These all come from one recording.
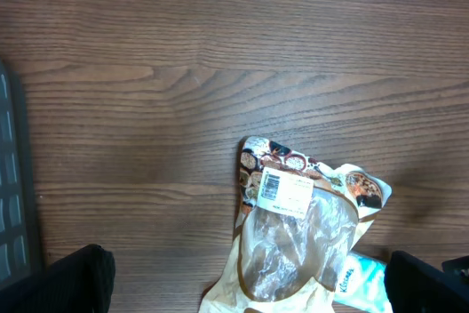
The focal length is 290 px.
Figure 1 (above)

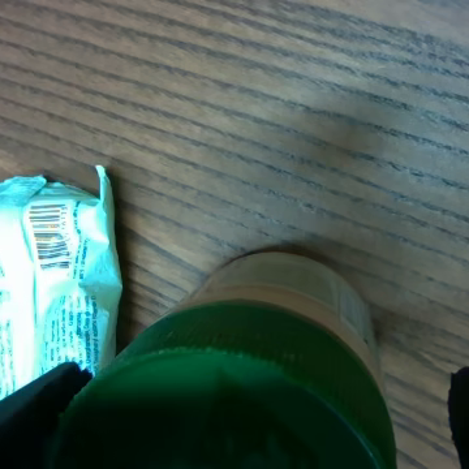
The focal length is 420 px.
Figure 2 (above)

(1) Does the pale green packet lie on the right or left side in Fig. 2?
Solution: left
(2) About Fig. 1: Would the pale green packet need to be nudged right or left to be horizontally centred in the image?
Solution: left
